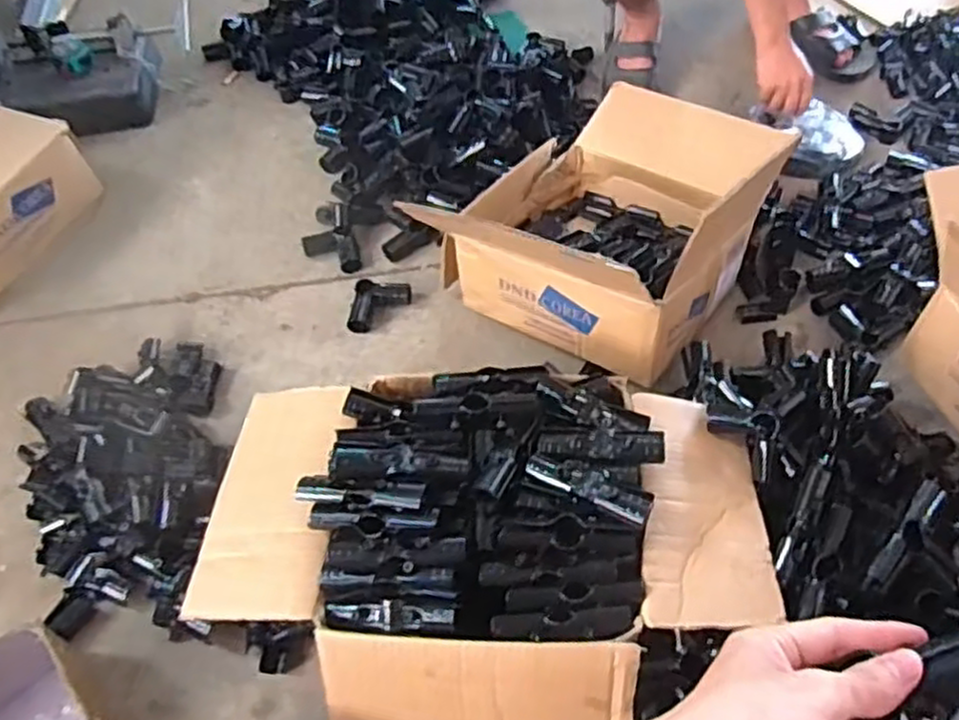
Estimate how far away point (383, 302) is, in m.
1.075
